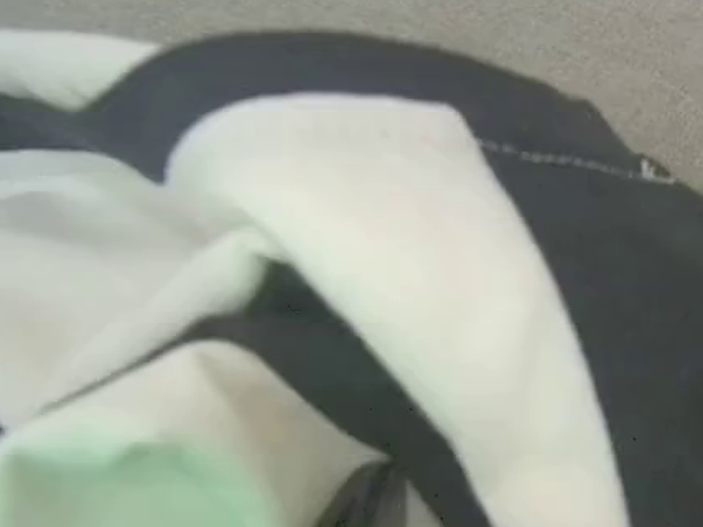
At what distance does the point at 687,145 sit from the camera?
0.26 meters

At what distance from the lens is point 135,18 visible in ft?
1.02

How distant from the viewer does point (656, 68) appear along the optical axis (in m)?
0.30

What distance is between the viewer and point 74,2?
322mm
